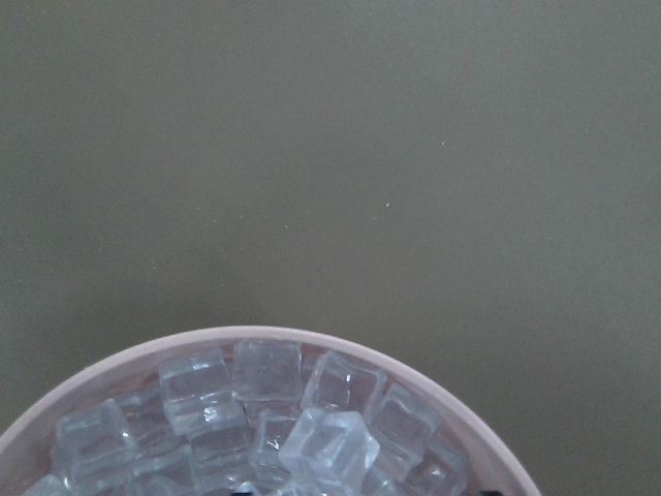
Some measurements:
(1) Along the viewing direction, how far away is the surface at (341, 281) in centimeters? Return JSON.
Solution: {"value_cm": 23.9}
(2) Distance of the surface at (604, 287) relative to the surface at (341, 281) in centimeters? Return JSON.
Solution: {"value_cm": 13.0}
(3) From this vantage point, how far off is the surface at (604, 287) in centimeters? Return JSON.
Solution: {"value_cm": 23.7}
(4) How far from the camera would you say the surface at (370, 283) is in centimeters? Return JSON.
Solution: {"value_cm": 23.8}
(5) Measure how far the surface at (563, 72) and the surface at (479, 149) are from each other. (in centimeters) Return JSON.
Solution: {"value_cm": 5.8}
